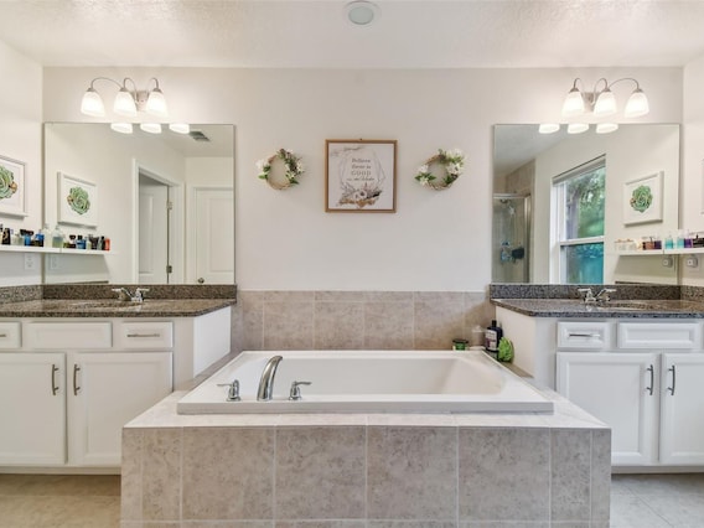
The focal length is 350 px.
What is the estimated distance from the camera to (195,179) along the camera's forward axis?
7.60 feet

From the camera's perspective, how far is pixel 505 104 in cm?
226

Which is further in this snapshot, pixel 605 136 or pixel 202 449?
pixel 605 136

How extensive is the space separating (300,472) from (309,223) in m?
1.46

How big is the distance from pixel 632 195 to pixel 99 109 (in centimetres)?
346

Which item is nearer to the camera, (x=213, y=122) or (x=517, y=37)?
(x=517, y=37)

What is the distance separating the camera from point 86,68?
2.34m

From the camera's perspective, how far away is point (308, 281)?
2.31 metres

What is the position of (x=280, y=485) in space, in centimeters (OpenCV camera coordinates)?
(-26, 80, 126)

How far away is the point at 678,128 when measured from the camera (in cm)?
222

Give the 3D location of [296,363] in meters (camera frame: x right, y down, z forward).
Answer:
(-0.32, 0.59, 2.06)

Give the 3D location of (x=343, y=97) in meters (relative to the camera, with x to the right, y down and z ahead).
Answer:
(-0.05, -1.09, 2.28)

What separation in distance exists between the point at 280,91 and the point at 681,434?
3009 millimetres

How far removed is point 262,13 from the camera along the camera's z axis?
182 centimetres

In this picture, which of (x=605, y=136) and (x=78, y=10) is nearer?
(x=78, y=10)

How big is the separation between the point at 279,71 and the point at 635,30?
82.0 inches

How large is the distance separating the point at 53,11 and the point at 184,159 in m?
0.90

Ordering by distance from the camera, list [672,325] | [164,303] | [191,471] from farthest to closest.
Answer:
1. [164,303]
2. [672,325]
3. [191,471]

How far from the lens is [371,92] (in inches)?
89.3

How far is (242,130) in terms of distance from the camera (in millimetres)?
2307

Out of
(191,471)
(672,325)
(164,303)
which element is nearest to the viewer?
(191,471)

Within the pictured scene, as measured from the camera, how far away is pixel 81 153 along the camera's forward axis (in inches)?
92.9

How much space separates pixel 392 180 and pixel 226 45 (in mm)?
1269
